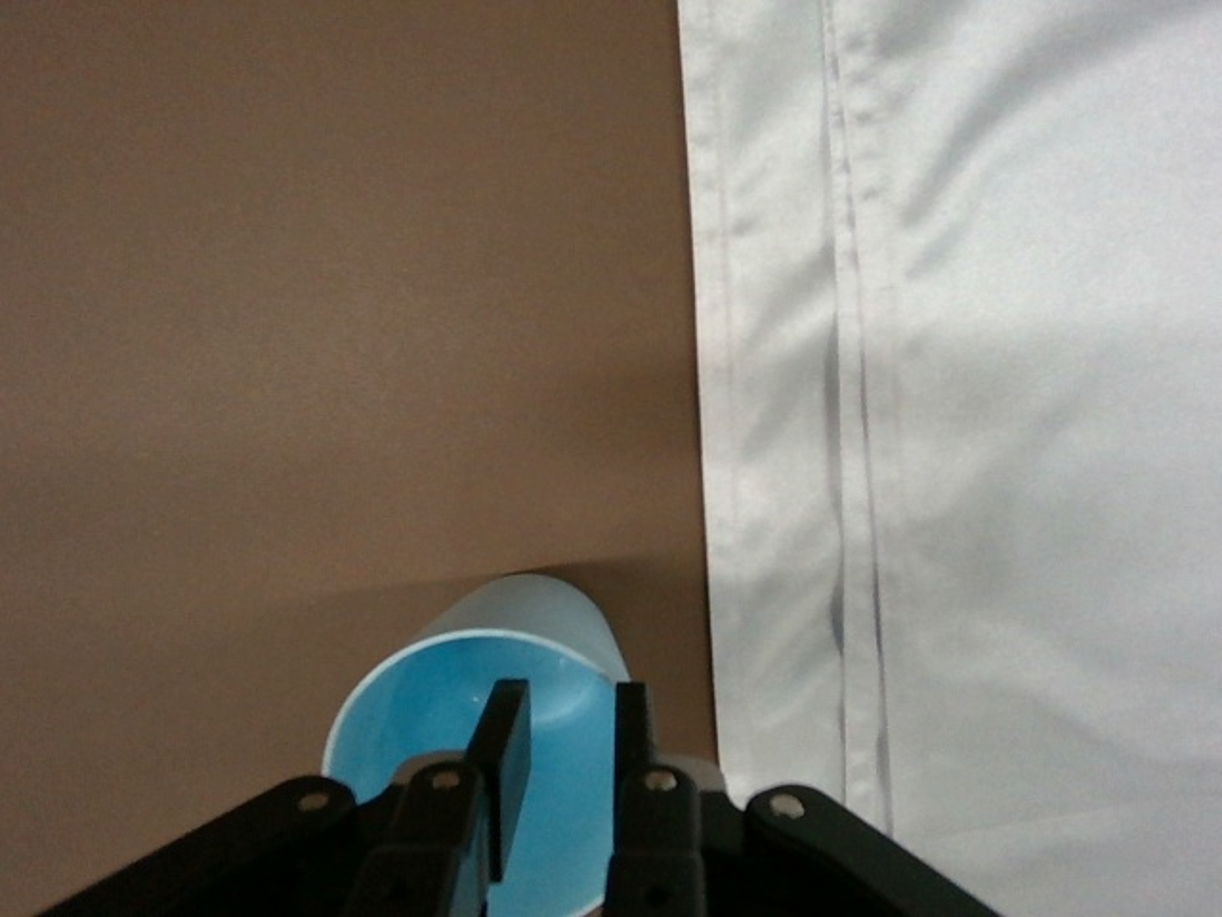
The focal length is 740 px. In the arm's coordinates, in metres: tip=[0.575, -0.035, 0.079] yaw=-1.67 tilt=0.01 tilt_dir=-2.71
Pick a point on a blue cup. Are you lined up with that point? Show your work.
Blue cup: at (527, 625)
Where the gripper would land: (584, 628)
Error right in the image ≈ -0.010 m
Error up in the image ≈ 0.023 m
Image right, in the arm's axes = (cos(yaw), sin(yaw)) = (cos(-1.67), sin(-1.67)) = (-0.099, -0.995)
Image up, in the arm's axes = (-sin(yaw), cos(yaw)) = (0.995, -0.099)
Move = error right × image right + error up × image up = -0.010 × (-0.099, -0.995) + 0.023 × (0.995, -0.099) = (0.024, 0.008) m
New position = tip + move = (0.575, -0.035) + (0.024, 0.008) = (0.599, -0.027) m
Length of the move = √(0.024² + 0.008²) = 0.025 m
Lined up (within 0.02 m)? 0.025 ≥ 0.02, so no
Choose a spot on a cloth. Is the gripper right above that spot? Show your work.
Cloth: at (957, 199)
Where the gripper would land: (584, 628)
Error right in the image ≈ 0.119 m
Error up in the image ≈ 0.136 m
Image right, in the arm's axes = (cos(yaw), sin(yaw)) = (cos(-1.67), sin(-1.67)) = (-0.099, -0.995)
Image up, in the arm's axes = (-sin(yaw), cos(yaw)) = (0.995, -0.099)
Move = error right × image right + error up × image up = 0.119 × (-0.099, -0.995) + 0.136 × (0.995, -0.099) = (0.124, -0.132) m
New position = tip + move = (0.575, -0.035) + (0.124, -0.132) = (0.699, -0.167) m
Length of the move = √(0.124² + (-0.132)²) = 0.181 m
Lined up (within 0.02 m)? 0.181 ≥ 0.02, so no
